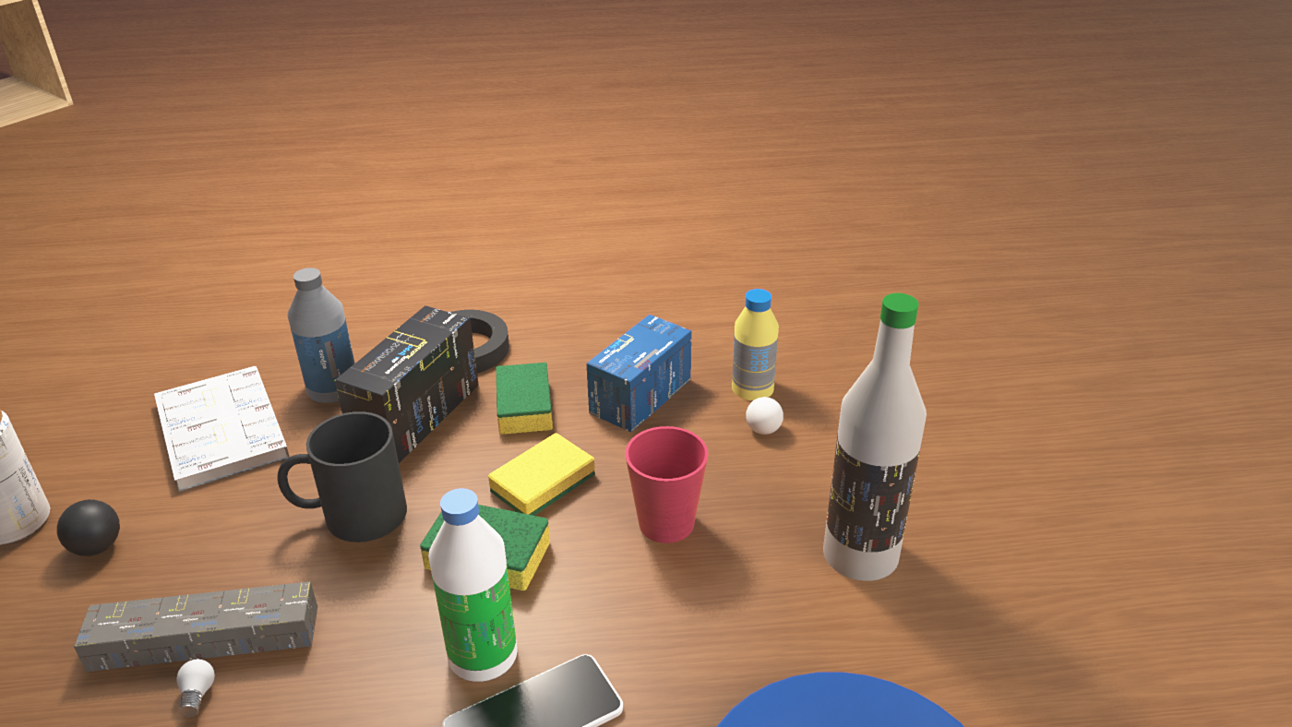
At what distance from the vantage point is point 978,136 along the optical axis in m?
1.884

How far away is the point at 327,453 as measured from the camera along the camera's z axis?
1089 mm

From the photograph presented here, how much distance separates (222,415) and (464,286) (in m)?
0.391

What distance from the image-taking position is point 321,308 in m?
1.205

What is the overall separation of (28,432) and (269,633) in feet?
1.640

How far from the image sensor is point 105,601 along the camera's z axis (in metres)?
1.017

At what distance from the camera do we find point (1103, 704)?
91.2 cm

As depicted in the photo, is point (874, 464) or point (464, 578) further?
point (874, 464)

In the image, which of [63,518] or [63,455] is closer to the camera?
[63,518]

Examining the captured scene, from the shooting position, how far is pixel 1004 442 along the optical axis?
3.928ft

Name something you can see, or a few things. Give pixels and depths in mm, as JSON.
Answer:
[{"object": "box", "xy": [413, 375], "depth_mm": 1159}]

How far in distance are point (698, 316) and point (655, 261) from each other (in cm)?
15.9

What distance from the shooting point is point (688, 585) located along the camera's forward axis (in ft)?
3.370

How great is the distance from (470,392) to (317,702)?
1.478 ft

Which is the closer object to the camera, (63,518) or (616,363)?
(63,518)

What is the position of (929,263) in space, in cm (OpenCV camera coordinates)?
(41.3, -14.6, 152.3)

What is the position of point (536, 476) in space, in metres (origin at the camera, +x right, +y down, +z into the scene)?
(-0.117, 0.121, 1.120)

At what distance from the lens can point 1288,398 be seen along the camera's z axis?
4.129 ft
